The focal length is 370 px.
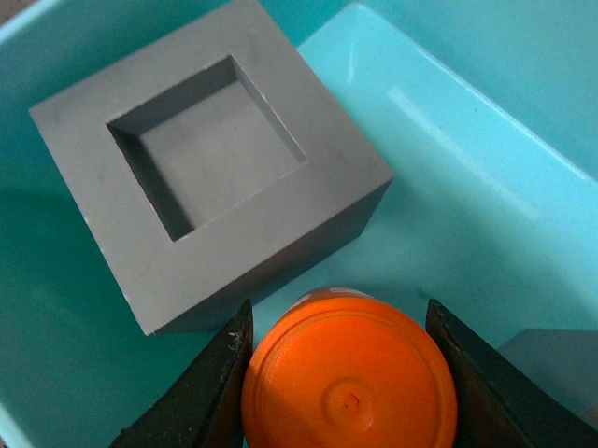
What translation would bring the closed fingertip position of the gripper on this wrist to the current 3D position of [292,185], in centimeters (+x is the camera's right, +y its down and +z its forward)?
(-1.0, -3.6, 1.6)

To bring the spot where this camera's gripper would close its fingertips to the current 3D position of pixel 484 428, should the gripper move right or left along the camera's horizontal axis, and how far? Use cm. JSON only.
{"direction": "right", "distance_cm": 2.7}

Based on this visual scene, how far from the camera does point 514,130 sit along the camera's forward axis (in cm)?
20.4

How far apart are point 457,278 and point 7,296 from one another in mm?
185

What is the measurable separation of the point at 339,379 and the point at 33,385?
0.271ft

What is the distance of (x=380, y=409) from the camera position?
0.077m

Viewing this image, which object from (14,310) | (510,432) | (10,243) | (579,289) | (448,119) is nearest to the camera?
(510,432)

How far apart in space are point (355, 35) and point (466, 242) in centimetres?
13.7

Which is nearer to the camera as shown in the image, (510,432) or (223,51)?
(510,432)

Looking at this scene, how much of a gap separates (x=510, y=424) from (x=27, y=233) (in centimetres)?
17.0

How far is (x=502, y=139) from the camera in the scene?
20.3 centimetres

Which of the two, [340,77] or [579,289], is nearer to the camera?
[579,289]

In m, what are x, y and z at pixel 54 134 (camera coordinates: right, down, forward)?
(-0.081, -0.031, 0.122)

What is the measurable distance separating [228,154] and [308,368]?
83 mm

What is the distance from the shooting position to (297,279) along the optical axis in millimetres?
188

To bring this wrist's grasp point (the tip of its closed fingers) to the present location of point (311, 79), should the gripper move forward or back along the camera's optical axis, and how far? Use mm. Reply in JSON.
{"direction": "forward", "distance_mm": 25}

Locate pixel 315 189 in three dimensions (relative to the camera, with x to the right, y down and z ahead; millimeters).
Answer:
(5, -12, 116)

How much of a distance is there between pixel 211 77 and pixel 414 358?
0.113 metres

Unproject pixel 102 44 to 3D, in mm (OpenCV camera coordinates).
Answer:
(-70, -65, 130)

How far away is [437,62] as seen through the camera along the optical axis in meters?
0.216

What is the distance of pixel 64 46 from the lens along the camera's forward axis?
0.122 meters

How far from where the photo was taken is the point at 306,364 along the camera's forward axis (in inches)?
3.14

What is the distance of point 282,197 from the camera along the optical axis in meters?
0.115

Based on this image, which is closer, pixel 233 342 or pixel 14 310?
pixel 233 342

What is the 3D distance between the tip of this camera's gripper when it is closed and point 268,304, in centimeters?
8.9

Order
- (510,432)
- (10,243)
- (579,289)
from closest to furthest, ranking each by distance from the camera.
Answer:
1. (510,432)
2. (10,243)
3. (579,289)

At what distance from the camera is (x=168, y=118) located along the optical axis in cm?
13.7
